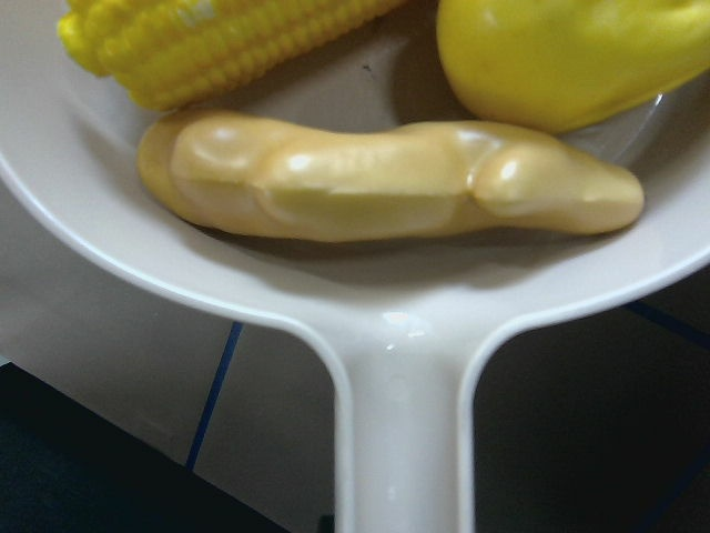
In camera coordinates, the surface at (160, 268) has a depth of 0.126 meters.
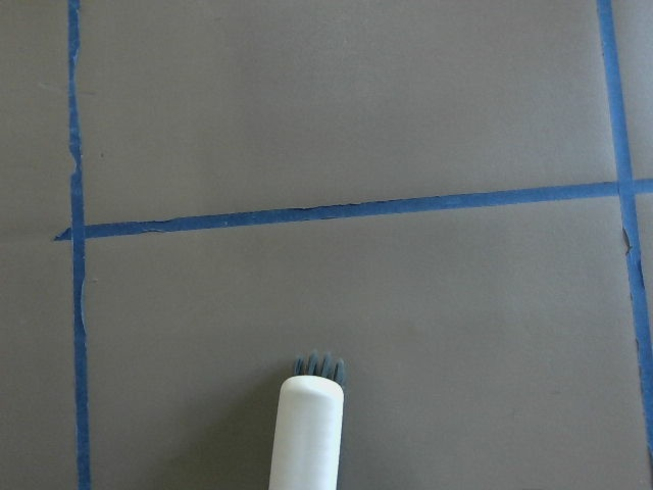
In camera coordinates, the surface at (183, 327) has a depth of 0.348 meters.
